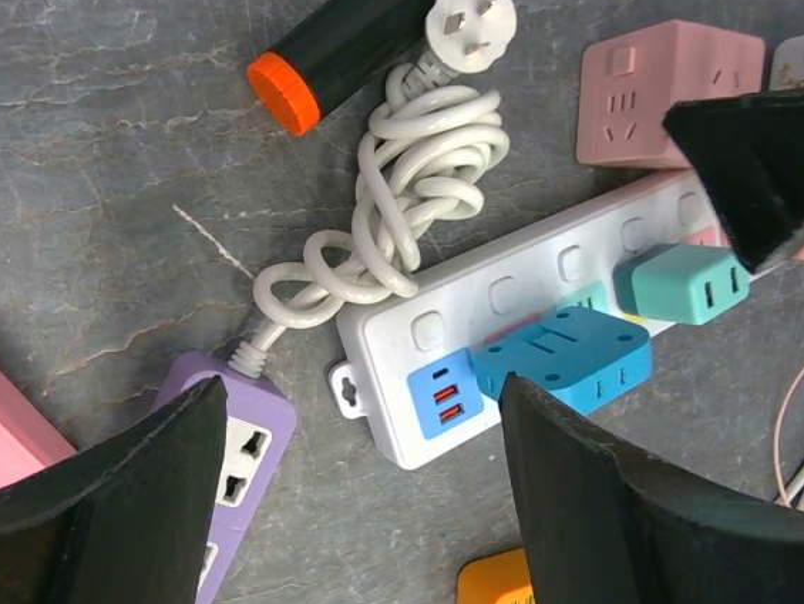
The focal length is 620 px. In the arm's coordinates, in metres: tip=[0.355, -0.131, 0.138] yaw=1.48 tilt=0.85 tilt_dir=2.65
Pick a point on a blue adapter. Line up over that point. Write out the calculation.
Blue adapter: at (557, 356)
Spot straight below the gripper: (251, 330)
Error right in the image: about 0.112 m
Error up in the image: about -0.010 m
Image right, in the arm's axes = (cos(yaw), sin(yaw)) = (cos(1.48), sin(1.48)) = (0.091, 0.996)
Image up, in the arm's axes = (-sin(yaw), cos(yaw)) = (-0.996, 0.091)
Move = error right * image right + error up * image up = 0.112 * (0.091, 0.996) + (-0.010) * (-0.996, 0.091) = (0.020, 0.111) m
New position = tip + move = (0.355, -0.131) + (0.020, 0.111) = (0.375, -0.020) m
Distance to move = sqrt(0.020^2 + 0.111^2) = 0.113 m
Lined up to begin with (within 0.02 m)? 0.113 >= 0.02, so no
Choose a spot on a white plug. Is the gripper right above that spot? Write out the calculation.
White plug: at (466, 2)
Spot straight below the gripper: (251, 330)
Error right in the image: about 0.074 m
Error up in the image: about 0.126 m
Image right, in the arm's axes = (cos(yaw), sin(yaw)) = (cos(1.48), sin(1.48)) = (0.091, 0.996)
Image up, in the arm's axes = (-sin(yaw), cos(yaw)) = (-0.996, 0.091)
Move = error right * image right + error up * image up = 0.074 * (0.091, 0.996) + 0.126 * (-0.996, 0.091) = (-0.119, 0.085) m
New position = tip + move = (0.355, -0.131) + (-0.119, 0.085) = (0.236, -0.046) m
Distance to move = sqrt((-0.119)^2 + 0.085^2) = 0.146 m
Lined up (within 0.02 m)? 0.146 >= 0.02, so no
